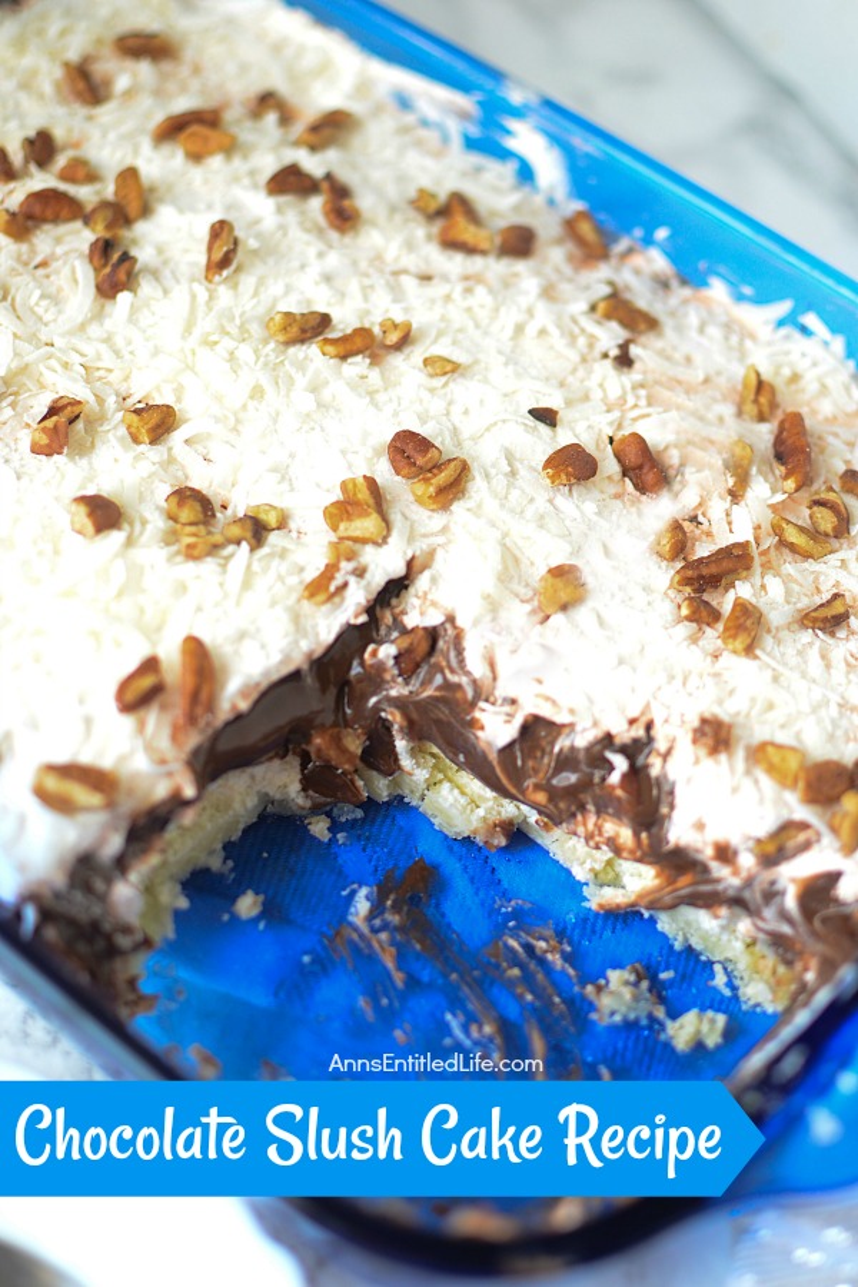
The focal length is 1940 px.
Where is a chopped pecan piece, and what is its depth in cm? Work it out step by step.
Position in the image: (195, 684)
Opposite edges: (195, 635), (195, 728)
Size in the image = 728 − 635 = 93 px
Actual size ≈ 1.6 cm
Depth = focal length × actual size ÷ size in the image = 1940 × 1.6 ÷ 93 = 33.4 cm
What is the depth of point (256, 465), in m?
0.36
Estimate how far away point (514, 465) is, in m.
0.37
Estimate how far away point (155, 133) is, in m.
0.42
